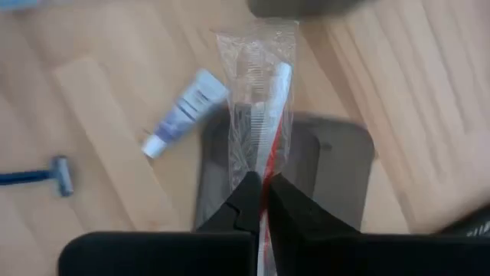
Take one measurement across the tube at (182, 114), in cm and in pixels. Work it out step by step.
Physical size ≈ 10.2 cm
Opposite edges: (144, 153), (217, 79)
Size in the image = √((217 - 144)² + (153 - 79)²) = 104 px
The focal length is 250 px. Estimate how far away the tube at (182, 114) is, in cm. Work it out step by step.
Depth = focal length · physical size / size in the image = 250 · 10.2 / 104 = 24.5 cm
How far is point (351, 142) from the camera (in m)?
0.28
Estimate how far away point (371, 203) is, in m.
0.29
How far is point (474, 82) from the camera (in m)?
0.29
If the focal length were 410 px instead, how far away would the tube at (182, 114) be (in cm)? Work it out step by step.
Depth = focal length · physical size / size in the image = 410 · 10.2 / 104 = 40.2 cm
